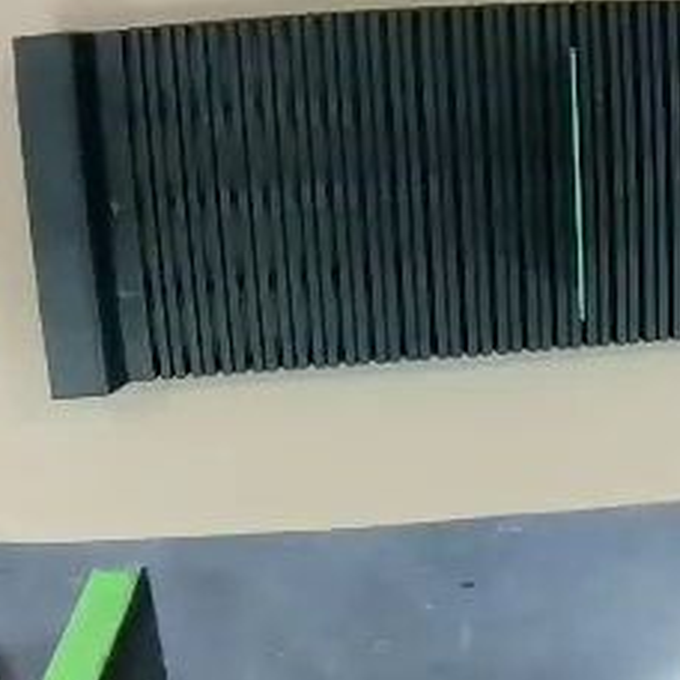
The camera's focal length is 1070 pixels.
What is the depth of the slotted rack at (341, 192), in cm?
55.0
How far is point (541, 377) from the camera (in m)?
0.580
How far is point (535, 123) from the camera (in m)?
0.533
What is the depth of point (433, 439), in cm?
58.3
